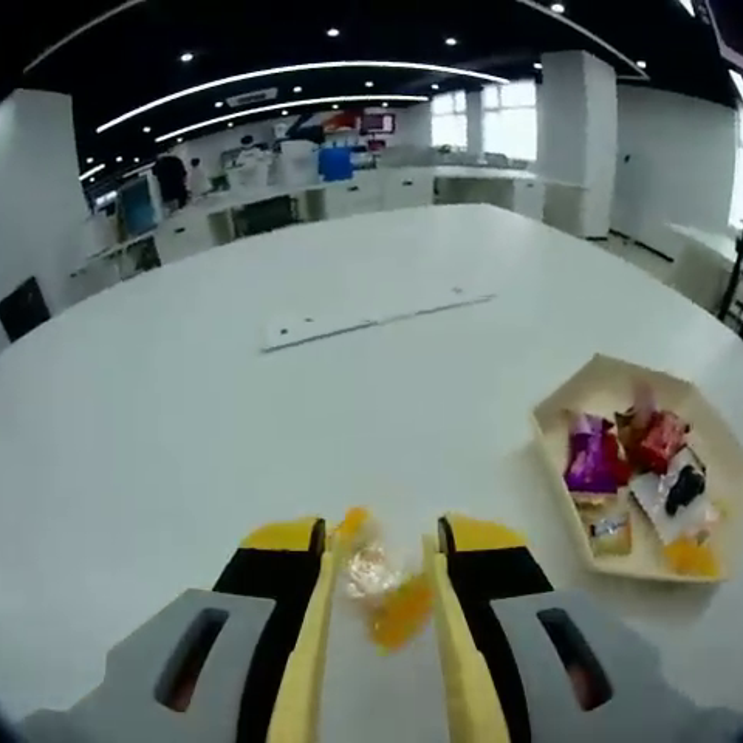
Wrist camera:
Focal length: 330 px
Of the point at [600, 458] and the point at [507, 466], the point at [600, 458] is higher.
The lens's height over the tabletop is 19.0 centimeters.
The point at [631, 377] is 2.5 centimeters above the tabletop.
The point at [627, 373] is 2.7 centimeters above the tabletop.
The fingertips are 7.2 centimeters off the tabletop.
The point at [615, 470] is 2.4 centimeters above the tabletop.
